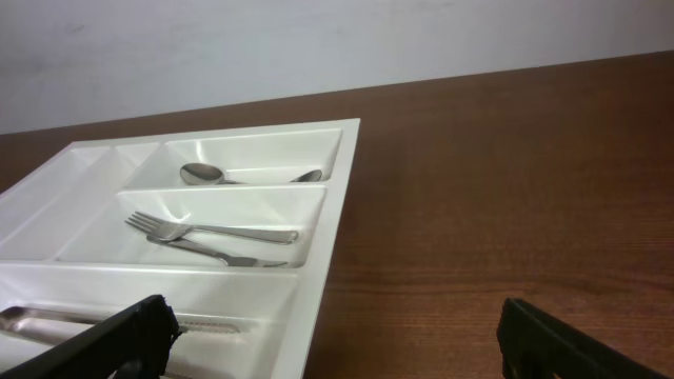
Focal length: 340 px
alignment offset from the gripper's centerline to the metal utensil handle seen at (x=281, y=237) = Left 6 centimetres and down 13 centimetres.
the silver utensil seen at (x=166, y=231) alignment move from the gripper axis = Left 20 centimetres and down 14 centimetres.
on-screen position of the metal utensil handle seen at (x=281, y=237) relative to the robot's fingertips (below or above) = Above.
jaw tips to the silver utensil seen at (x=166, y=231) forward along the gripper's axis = 27 centimetres.
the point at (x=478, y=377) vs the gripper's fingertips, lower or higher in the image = Lower.
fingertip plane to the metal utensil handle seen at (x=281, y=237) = 24 centimetres.
